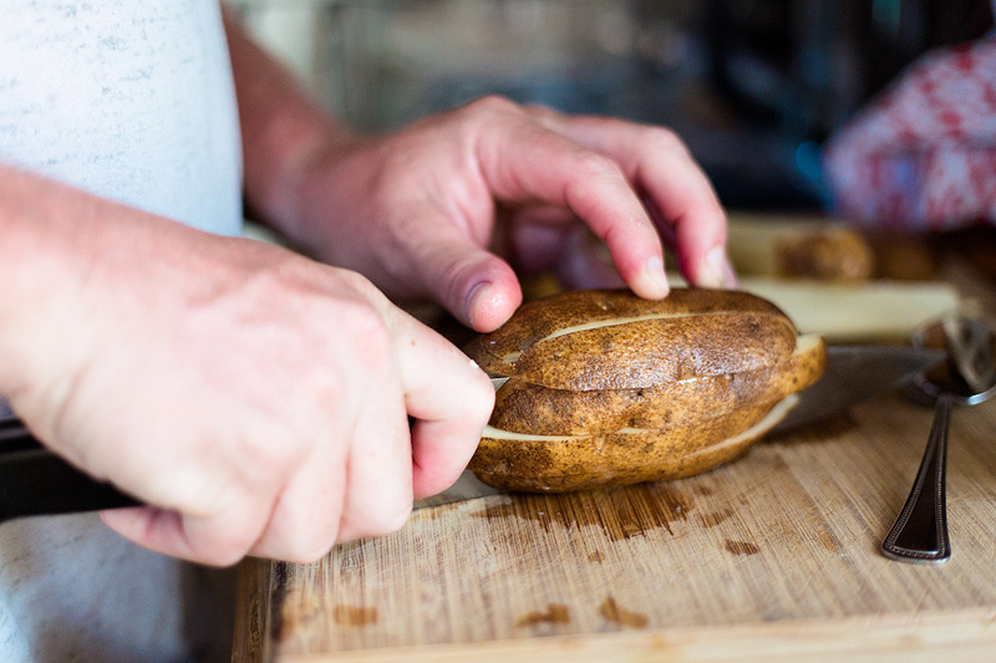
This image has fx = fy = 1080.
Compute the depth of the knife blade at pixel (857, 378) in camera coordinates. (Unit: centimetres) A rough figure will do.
Its depth is about 40 cm.

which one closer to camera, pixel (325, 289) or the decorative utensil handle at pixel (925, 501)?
Looks like pixel (325, 289).

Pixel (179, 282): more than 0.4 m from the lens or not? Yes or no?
No.

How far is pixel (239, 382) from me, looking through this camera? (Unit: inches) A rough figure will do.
That's 11 in.

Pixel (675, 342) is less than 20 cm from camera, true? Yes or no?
No.

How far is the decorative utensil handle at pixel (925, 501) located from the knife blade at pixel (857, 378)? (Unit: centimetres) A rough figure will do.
Just about 7 cm.

